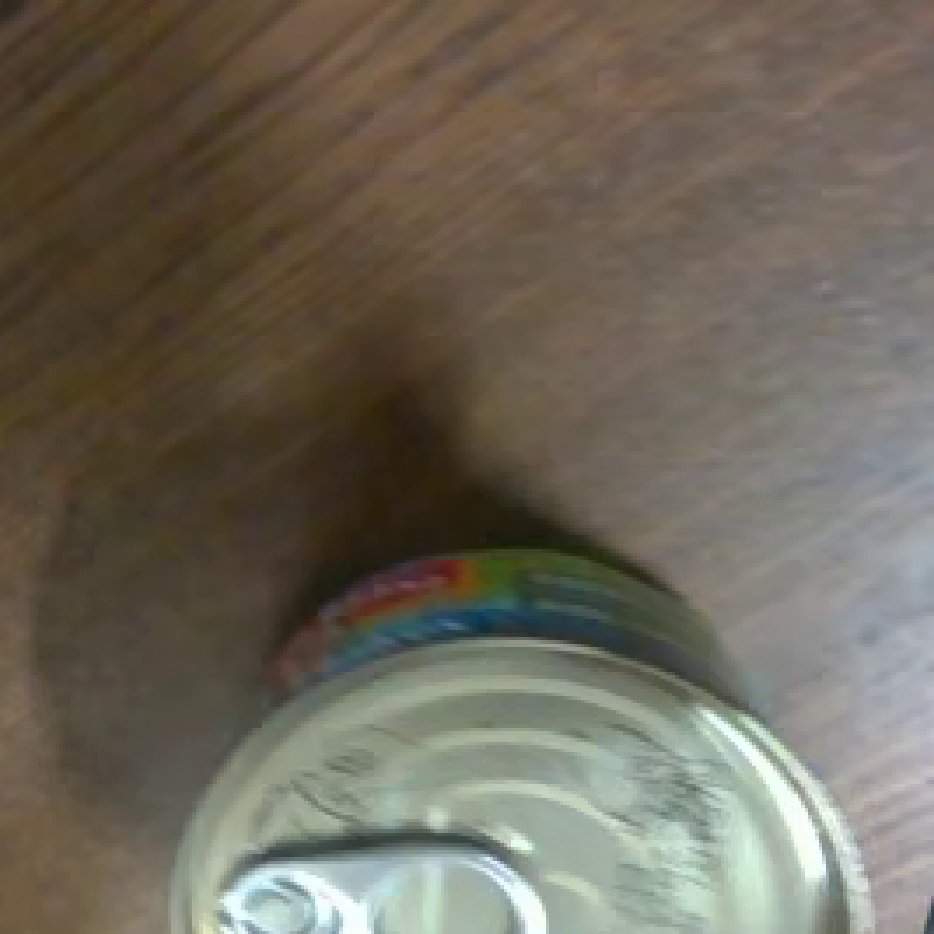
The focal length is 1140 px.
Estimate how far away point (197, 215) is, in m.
0.140
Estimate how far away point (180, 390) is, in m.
0.146
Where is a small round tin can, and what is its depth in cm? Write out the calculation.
Position in the image: (526, 904)
Endpoints: (183, 848), (851, 848)
Apparent size = 851 - 183 = 668 px
True size ~ 7.3 cm
Distance = focal length * true size / apparent size = 1140 * 7.3 / 668 = 12.5 cm
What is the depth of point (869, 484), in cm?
14.2
